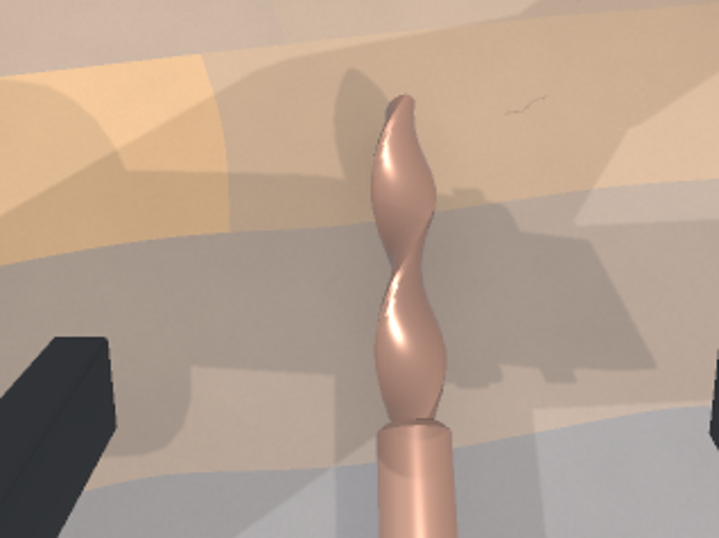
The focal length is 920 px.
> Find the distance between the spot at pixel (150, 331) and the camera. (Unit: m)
0.155 m.
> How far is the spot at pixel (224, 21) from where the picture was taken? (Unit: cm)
17.7 cm.
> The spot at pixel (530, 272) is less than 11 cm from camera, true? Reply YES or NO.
NO
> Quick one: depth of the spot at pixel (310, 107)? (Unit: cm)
17.1 cm.
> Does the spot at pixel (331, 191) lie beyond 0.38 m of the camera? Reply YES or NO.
NO
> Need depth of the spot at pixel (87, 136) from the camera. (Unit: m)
Roughly 0.167 m.
